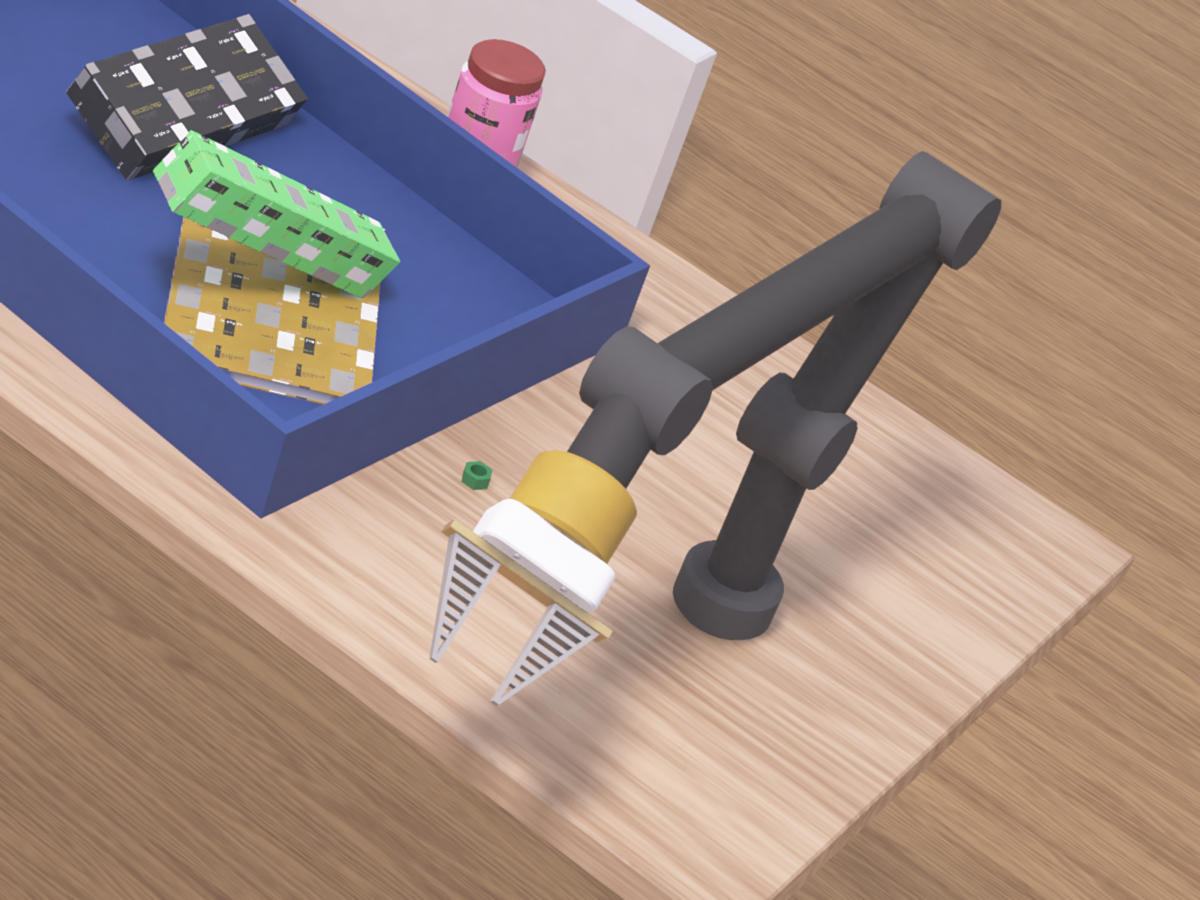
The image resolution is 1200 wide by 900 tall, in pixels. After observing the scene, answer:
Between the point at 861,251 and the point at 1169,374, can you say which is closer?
the point at 861,251

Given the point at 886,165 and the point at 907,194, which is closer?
the point at 907,194

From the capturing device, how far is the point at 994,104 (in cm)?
451.9

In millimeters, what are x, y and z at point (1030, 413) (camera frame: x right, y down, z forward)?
(572, -48, 3869)

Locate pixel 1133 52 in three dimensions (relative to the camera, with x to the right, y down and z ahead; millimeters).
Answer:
(880, -656, 4807)

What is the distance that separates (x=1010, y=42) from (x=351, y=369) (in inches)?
110.26

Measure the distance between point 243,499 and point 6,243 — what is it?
0.258m

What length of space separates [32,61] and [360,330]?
15.31 inches

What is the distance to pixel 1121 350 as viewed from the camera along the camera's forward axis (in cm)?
406.3

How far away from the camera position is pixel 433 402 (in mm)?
2060

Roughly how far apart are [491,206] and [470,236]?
0.116ft

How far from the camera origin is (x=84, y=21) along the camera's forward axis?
93.49 inches

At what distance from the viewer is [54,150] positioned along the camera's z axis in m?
2.220

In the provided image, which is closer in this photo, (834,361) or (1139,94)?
(834,361)

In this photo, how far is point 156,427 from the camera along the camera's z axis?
78.71 inches

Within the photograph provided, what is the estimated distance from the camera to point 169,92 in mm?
2236

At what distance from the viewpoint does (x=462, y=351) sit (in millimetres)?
2049
